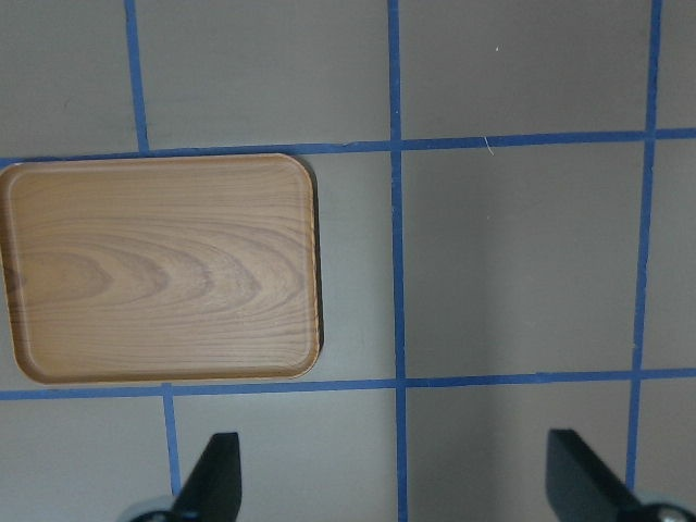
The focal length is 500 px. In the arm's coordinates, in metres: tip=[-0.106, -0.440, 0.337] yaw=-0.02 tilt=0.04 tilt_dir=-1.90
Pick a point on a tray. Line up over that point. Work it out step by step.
Tray: pixel (163, 266)
Spot straight below the gripper: (368, 269)
Offset right in the image: about -0.203 m
Offset up in the image: about 0.004 m
Image right, in the arm's axes = (cos(yaw), sin(yaw)) = (cos(-0.02), sin(-0.02)) = (1.000, -0.020)
Image up, in the arm's axes = (-sin(yaw), cos(yaw)) = (0.020, 1.000)
Move = offset right * image right + offset up * image up = -0.203 * (1.000, -0.020) + 0.004 * (0.020, 1.000) = (-0.203, 0.008) m
New position = tip + move = (-0.106, -0.440) + (-0.203, 0.008) = (-0.309, -0.432) m
Distance to move = sqrt((-0.203)^2 + 0.008^2) = 0.203 m
Lined up to begin with (within 0.02 m)? 0.203 >= 0.02, so no
